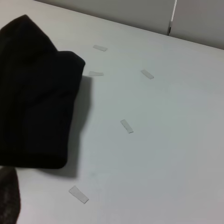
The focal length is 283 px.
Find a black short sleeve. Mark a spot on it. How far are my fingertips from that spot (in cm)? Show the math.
Where the fingertips would meet: pixel (124, 183), depth ≈ 12.0 cm
Black short sleeve: pixel (20, 103), depth ≈ 44.1 cm
Forward = object depth - fingertip depth = 44.1 - 12.0 = 32.1 cm
Right of the fingertips ≈ -15.4 cm
Down from the fingertips ≈ -4.4 cm
Total distance = √(forward² + right² + down²) = √(32.1² + (-15.4)² + (-4.4)²) = 35.9 cm
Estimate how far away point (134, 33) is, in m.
0.69
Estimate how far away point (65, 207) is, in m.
0.39
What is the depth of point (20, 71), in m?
0.46
